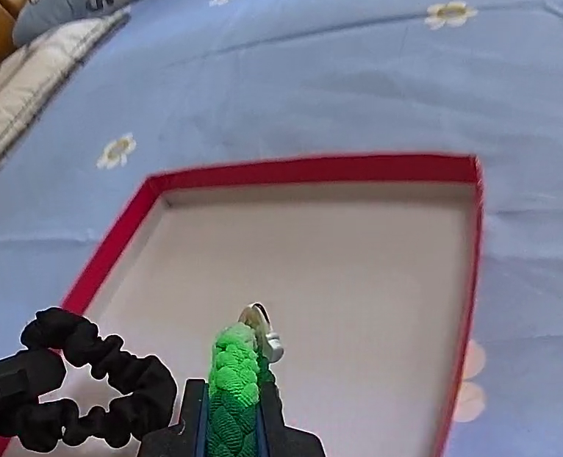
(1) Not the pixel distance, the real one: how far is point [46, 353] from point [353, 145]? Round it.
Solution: approx. 21 centimeters
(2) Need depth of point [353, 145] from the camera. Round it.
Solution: approx. 27 centimeters
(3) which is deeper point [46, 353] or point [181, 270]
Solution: point [181, 270]
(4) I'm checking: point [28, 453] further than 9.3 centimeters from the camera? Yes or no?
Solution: yes
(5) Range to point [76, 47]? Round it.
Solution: approx. 66 centimeters
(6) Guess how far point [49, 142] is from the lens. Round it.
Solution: approx. 50 centimeters
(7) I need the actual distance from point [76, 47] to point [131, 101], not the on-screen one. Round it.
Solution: approx. 32 centimeters
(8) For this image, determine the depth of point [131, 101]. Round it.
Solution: approx. 46 centimeters
